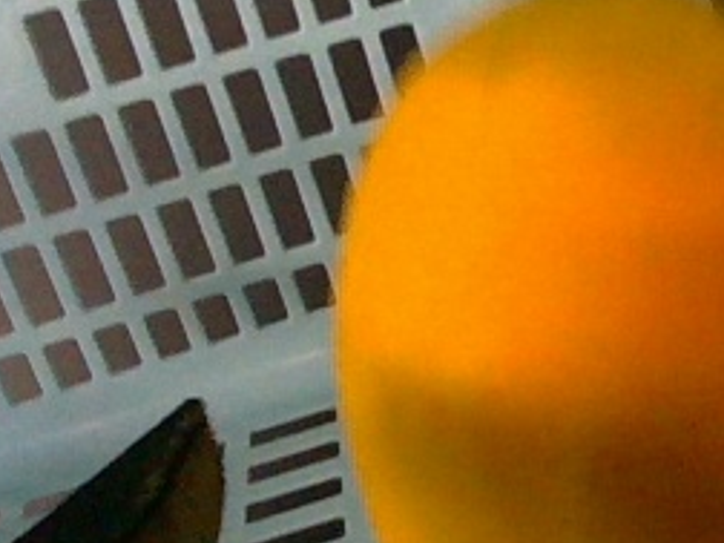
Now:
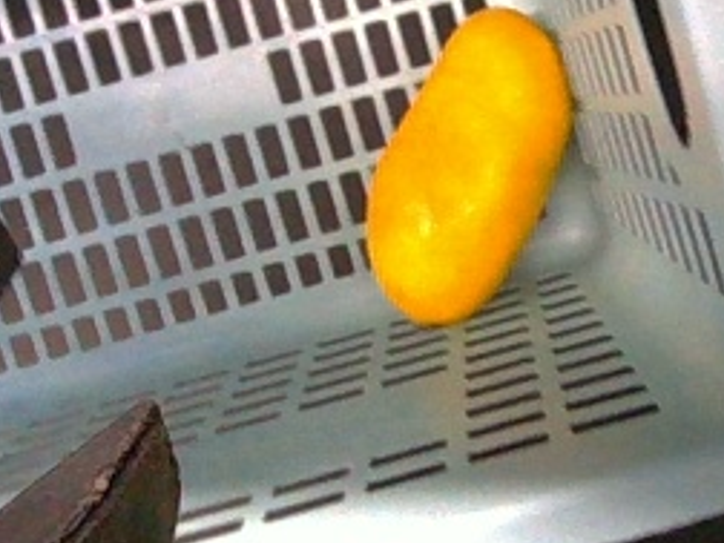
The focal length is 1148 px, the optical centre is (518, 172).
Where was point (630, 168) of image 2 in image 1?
hidden
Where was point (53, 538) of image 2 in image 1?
on the gripper
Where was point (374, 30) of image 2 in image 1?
out of view
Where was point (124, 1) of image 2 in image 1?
out of view
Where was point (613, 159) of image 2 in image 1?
hidden
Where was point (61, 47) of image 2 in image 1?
out of view
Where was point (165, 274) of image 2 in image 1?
out of view
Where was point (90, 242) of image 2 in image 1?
out of view
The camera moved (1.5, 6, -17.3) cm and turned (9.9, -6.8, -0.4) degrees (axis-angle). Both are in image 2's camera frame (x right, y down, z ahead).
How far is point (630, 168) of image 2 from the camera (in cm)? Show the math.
Match in image 1: hidden, so can't triangulate
Estimated depth ≈ 38.7 cm
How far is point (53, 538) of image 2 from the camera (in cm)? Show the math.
Match in image 1: it moves with the camera, so can't triangulate
Estimated depth ≈ 7.7 cm
